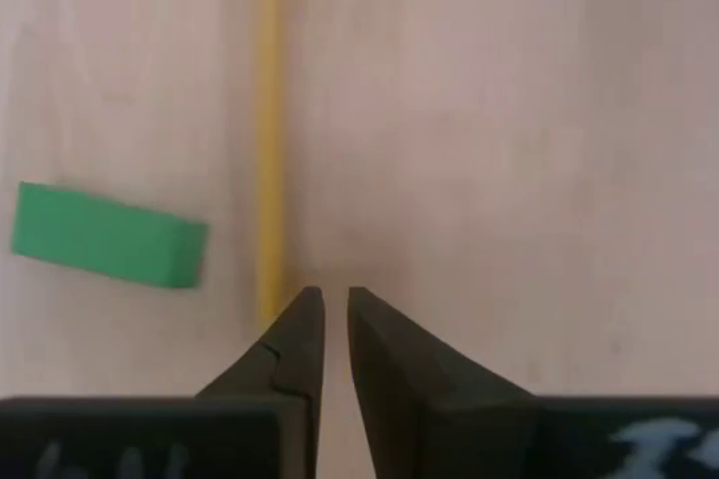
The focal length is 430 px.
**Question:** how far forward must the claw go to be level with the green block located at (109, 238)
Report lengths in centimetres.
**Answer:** 1 centimetre

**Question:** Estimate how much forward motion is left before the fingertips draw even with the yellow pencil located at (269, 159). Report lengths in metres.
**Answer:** 0.02 metres

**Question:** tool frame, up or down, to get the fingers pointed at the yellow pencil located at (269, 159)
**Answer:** Up

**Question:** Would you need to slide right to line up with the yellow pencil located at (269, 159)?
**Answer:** No

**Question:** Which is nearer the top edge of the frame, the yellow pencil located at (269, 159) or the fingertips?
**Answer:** The yellow pencil located at (269, 159)

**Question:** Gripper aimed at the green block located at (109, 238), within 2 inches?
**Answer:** No

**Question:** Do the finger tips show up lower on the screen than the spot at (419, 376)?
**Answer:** No

